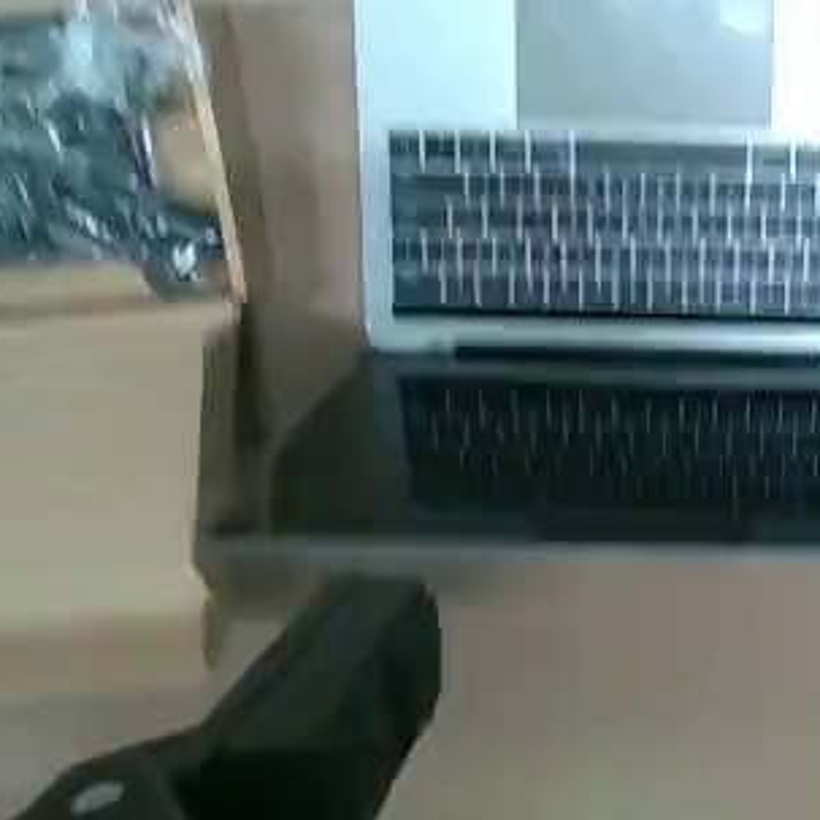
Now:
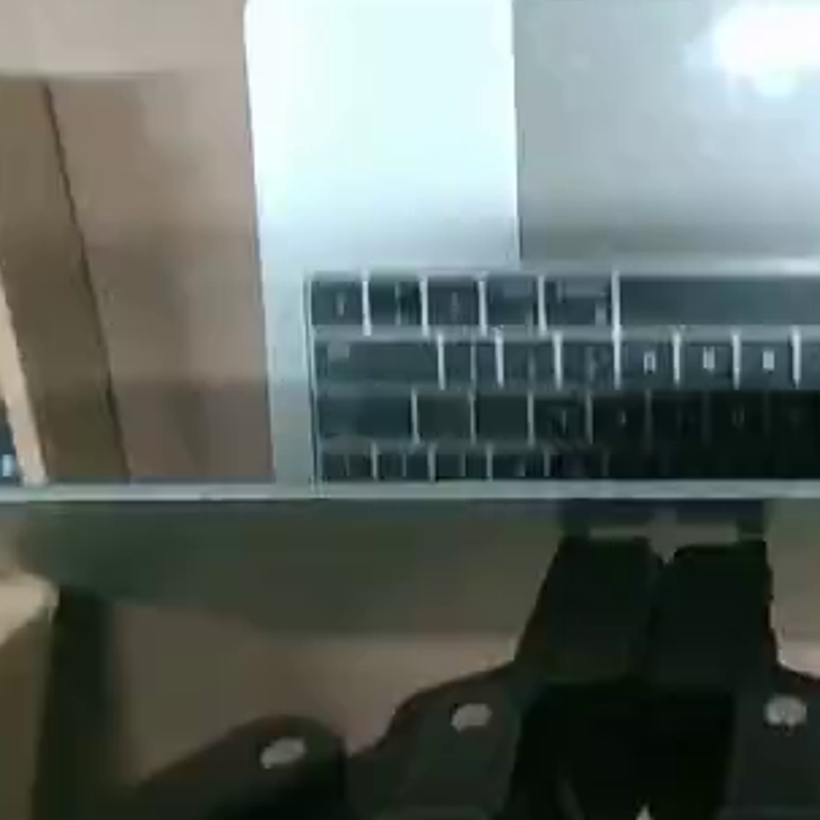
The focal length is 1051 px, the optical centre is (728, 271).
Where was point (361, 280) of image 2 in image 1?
[419, 133]
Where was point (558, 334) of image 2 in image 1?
[537, 170]
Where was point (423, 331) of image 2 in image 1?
[456, 165]
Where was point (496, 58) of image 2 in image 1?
[504, 2]
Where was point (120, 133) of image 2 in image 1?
[269, 38]
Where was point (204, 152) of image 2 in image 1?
[322, 52]
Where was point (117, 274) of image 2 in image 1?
[266, 125]
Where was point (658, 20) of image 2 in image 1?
out of view
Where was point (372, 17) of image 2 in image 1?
out of view
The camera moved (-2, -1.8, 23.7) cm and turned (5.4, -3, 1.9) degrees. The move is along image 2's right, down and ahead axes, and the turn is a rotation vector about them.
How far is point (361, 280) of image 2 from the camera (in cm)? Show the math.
Match in image 1: (419, 133)
Lens distortion: small
With the camera's turn undone = (419, 133) rotated by (-5.4, 3, -1.9) degrees = (477, 243)
Shift in x = 477 - 361 = 116 px
Pixels from centre = 477 - 728 = -251 px
Depth = (focal length × move right - pixels from centre × move ahead) / shift = (1051 × (-2) - (-251) × 23.7) / 116 = (-2102 - (-5948.7)) / 116 = 3846.7 / 116 = 33.2 cm
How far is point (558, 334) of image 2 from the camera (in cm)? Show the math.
Match in image 1: (537, 170)
Lens distortion: small
With the camera's turn undone = (537, 170) rotated by (-5.4, 3, -1.9) degrees = (593, 275)
Shift in y = 275 - 334 = -59 px
Pixels from centre = 275 - 271 = 4 px
Depth = (focal length × move down - pixels from centre × move ahead) / shift = (1051 × (-1.8) - 4 × 23.7) / (-59) = (-1891.8 - 94.8) / (-59) = -1986.6 / (-59) = 33.7 cm
